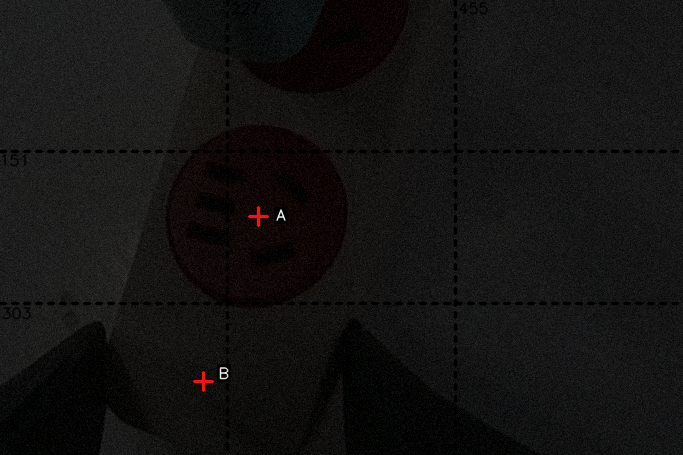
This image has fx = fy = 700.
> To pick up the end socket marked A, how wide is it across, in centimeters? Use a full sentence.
The end socket marked A measures 3.5 cm across.
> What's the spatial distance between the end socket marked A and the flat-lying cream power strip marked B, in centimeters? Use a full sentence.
The segment joining the end socket marked A and the flat-lying cream power strip marked B has a length of 3.4 cm.
